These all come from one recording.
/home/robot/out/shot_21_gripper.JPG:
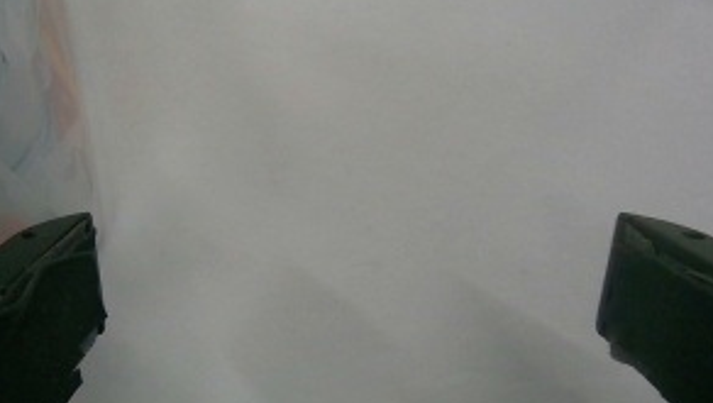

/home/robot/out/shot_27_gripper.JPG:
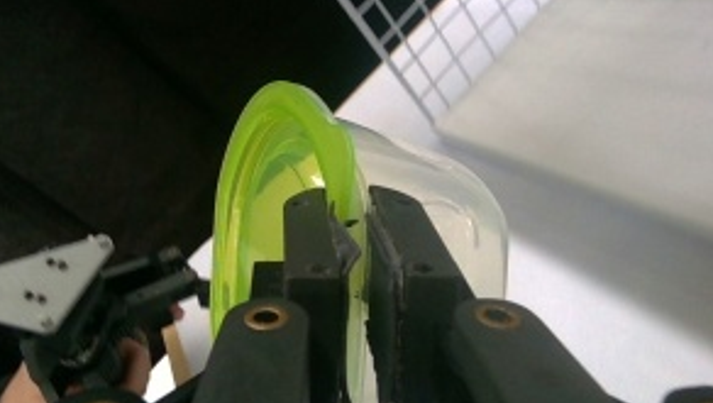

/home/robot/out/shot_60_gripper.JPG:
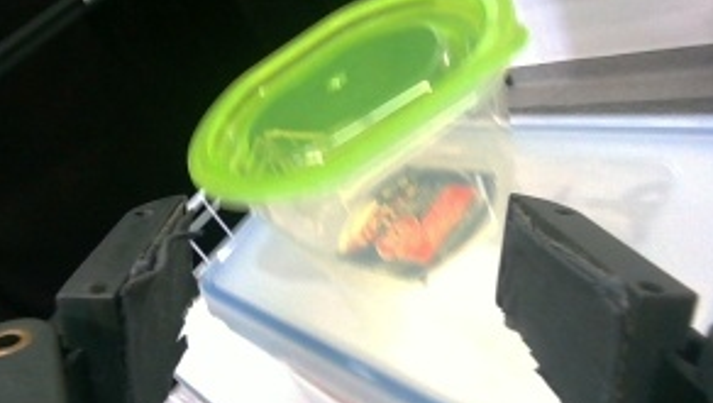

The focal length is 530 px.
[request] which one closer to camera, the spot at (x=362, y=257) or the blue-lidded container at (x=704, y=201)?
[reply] The blue-lidded container at (x=704, y=201) is closest.
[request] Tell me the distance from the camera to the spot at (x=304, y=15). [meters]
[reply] I'd say 1.418m.
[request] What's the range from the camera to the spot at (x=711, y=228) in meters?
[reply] 0.147m or so.
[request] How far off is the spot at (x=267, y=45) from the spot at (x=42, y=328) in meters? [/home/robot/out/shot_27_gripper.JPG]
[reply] I'd say 1.046m.
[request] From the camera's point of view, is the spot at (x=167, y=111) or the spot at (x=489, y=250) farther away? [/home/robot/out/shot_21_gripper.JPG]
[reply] It would be the spot at (x=167, y=111).
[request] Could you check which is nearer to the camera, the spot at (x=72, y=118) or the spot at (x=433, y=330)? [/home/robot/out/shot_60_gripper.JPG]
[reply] The spot at (x=433, y=330) sits closer.
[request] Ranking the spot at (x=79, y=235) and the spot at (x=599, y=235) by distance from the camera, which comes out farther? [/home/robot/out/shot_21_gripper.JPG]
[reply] The spot at (x=599, y=235).
